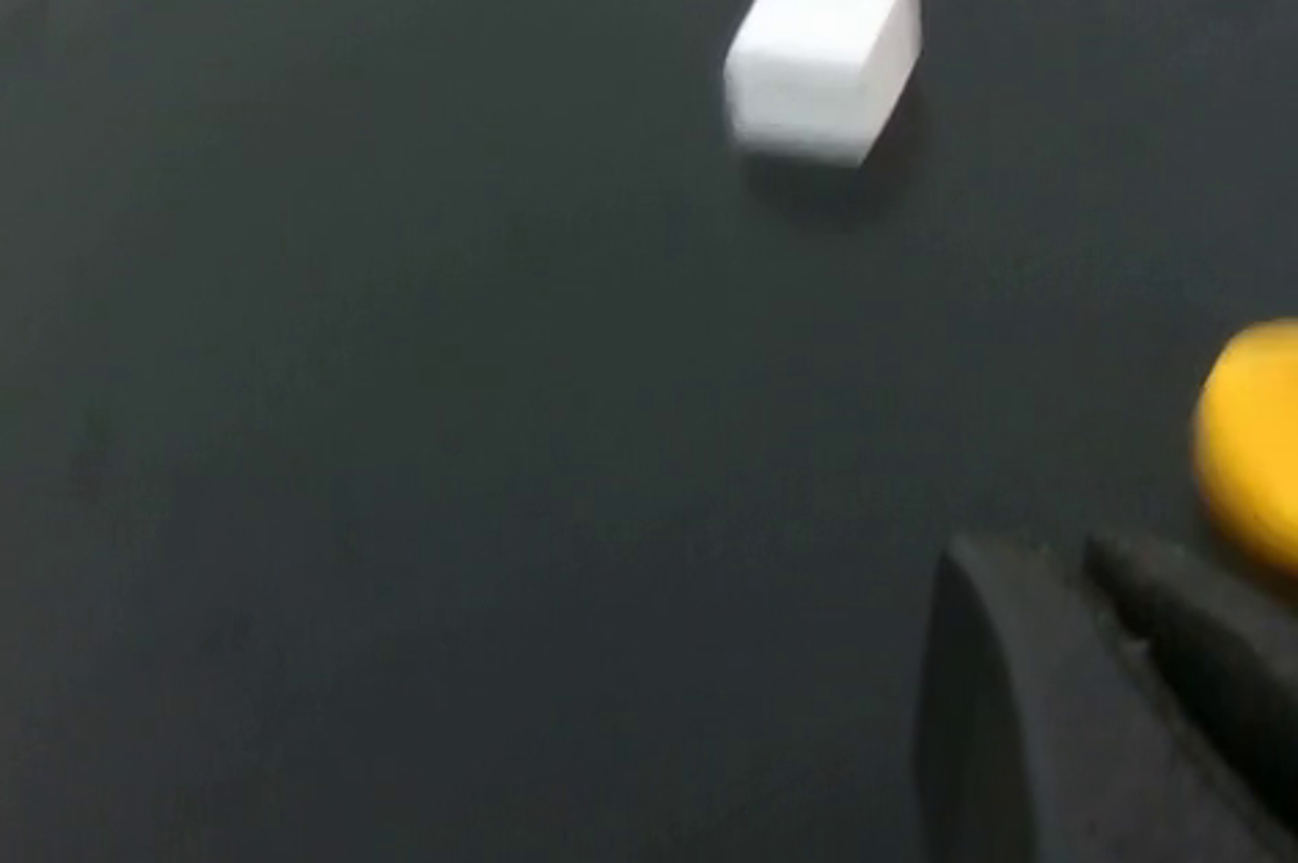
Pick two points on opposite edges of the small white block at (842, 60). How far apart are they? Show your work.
Actual size: about 4.5 cm
Edges: (732, 47), (912, 69)
Apparent size = sqrt((912 - 732)^2 + (69 - 47)^2) = 181 px
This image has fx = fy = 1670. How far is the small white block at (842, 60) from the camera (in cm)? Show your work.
Distance = focal length * actual size / apparent size = 1670 * 4.5 / 181 = 41.5 cm
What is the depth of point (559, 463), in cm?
36.5
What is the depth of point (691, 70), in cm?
44.5
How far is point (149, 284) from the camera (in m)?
0.45
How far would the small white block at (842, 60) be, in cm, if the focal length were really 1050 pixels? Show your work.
Distance = focal length * actual size / apparent size = 1050 * 4.5 / 181 = 26.1 cm
